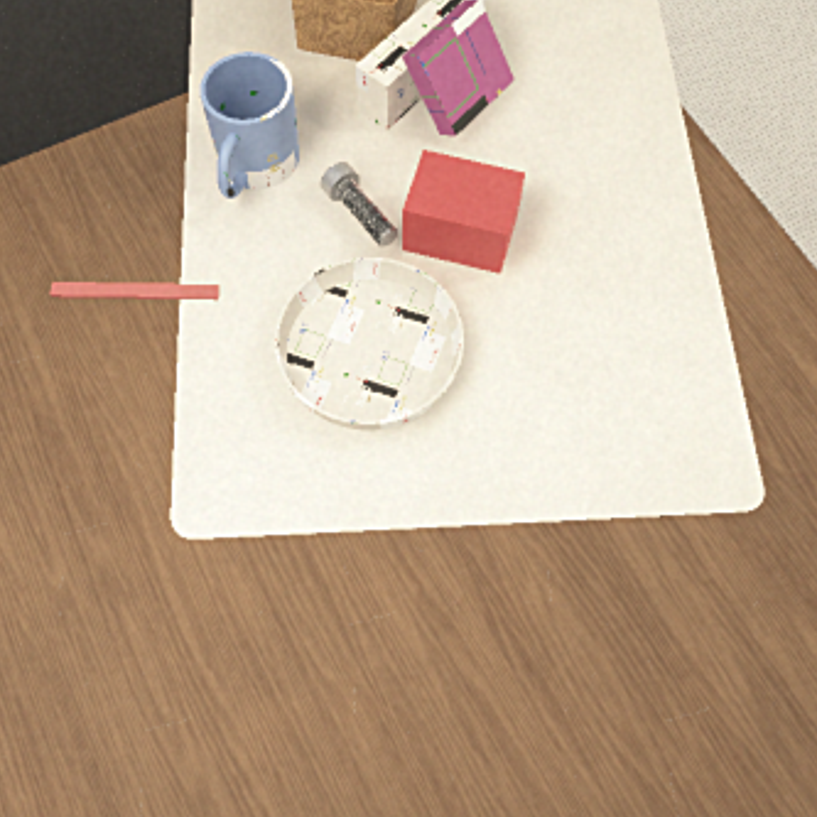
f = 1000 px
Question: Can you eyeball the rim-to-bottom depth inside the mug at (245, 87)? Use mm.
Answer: 81

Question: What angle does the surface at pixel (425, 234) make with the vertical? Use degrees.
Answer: 0

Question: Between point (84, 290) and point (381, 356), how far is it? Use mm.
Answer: 250

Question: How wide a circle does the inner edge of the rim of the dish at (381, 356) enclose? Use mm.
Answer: 141

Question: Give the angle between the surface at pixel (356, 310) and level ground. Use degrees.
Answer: 0

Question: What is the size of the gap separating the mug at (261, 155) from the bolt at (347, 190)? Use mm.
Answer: 33

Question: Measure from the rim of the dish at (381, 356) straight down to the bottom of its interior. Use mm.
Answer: 21

